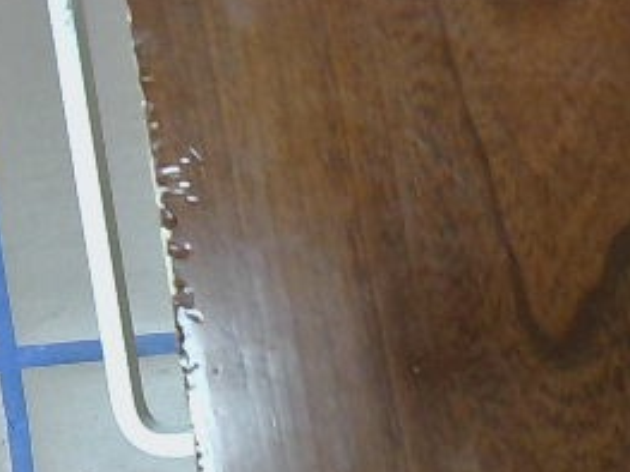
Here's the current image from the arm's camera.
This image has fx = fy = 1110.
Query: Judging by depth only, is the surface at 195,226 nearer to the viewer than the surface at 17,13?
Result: yes
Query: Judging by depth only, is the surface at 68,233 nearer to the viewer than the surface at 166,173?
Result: no
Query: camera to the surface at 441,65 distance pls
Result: approx. 29.0cm
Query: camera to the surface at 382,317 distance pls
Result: approx. 29.1cm
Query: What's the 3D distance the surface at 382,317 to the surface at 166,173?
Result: approx. 6.7cm
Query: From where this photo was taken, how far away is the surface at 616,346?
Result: approx. 28.8cm
